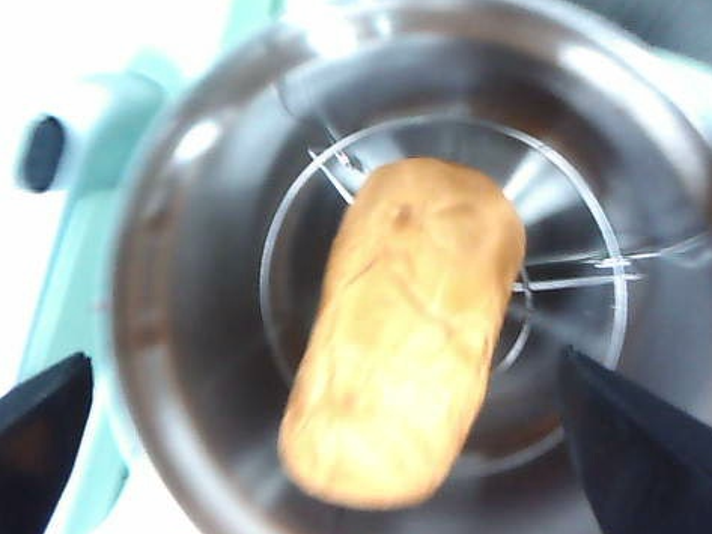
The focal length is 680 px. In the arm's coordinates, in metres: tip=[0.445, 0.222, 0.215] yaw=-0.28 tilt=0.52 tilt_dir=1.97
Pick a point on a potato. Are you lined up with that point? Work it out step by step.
Potato: at (387, 396)
Where the gripper would land: (385, 338)
Gap right in the picture ≈ 0.001 m
Gap up in the picture ≈ -0.013 m
Picture right, in the arm's axes = (cos(yaw), sin(yaw)) = (cos(-0.28), sin(-0.28)) = (0.961, -0.276)
Picture up, in the arm's axes = (-sin(yaw), cos(yaw)) = (0.276, 0.961)
Move = gap right × picture right + gap up × picture up = 0.001 × (0.961, -0.276) + (-0.013) × (0.276, 0.961) = (-0.003, -0.013) m
Target = tip + move = (0.445, 0.222) + (-0.003, -0.013) = (0.442, 0.209) m
Distance to move = √((-0.003)² + (-0.013)²) = 0.013 m
Lined up (within 0.02 m)? 0.013 < 0.02, so yes
